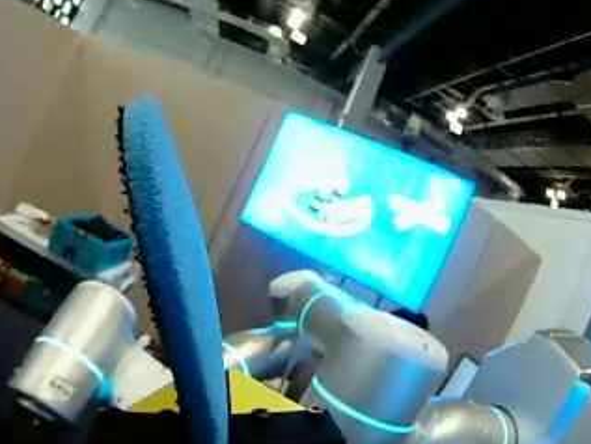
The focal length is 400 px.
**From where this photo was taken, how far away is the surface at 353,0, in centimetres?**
Approx. 547.0 cm

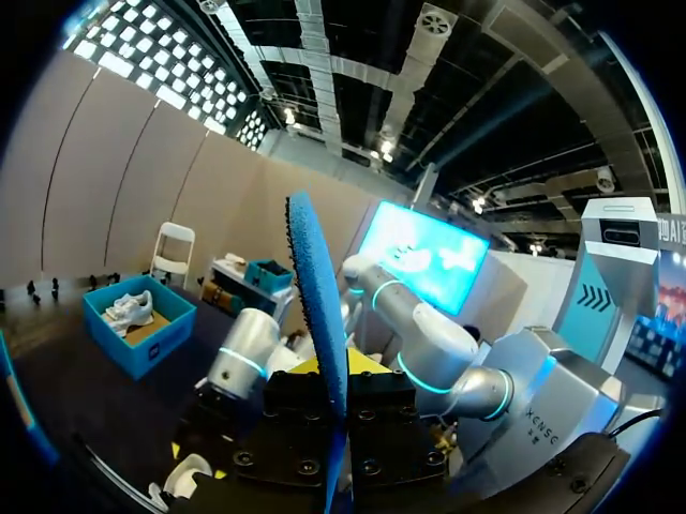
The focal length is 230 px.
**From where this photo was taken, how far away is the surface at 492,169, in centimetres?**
Approx. 441.8 cm

